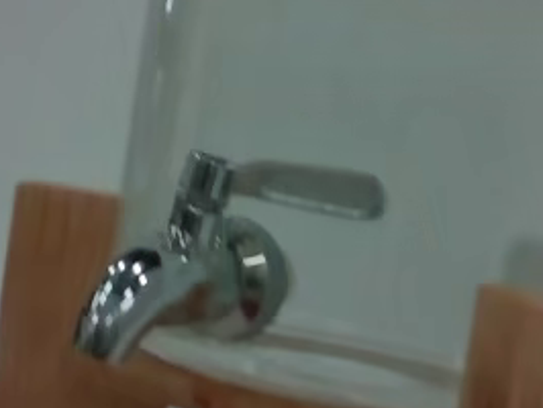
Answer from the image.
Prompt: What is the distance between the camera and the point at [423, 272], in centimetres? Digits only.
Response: 33.7

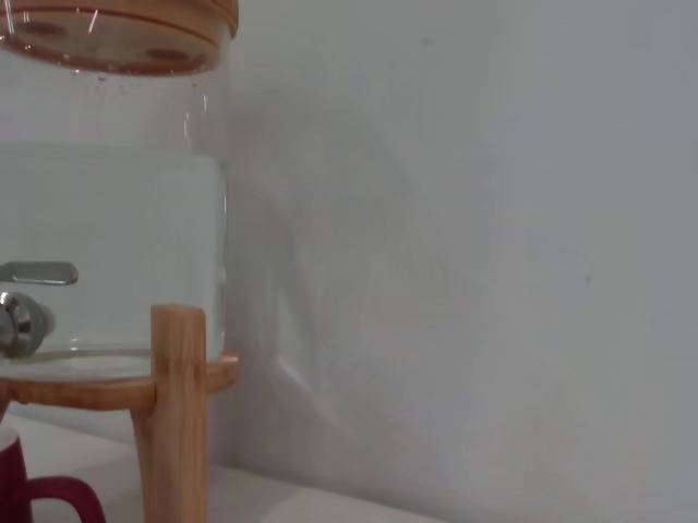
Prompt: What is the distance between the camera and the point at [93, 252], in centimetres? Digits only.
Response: 34.7

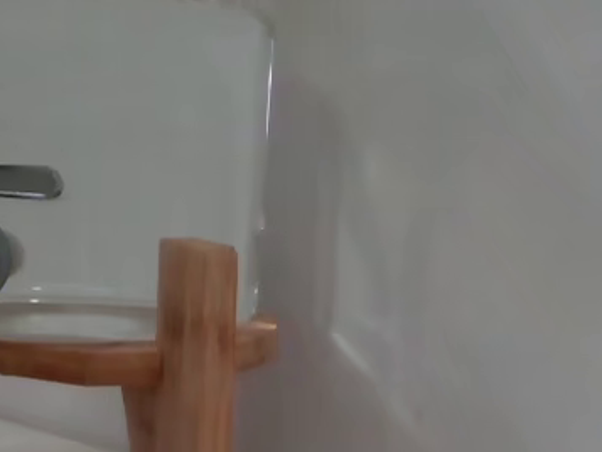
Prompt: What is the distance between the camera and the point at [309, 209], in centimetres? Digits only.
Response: 52.8

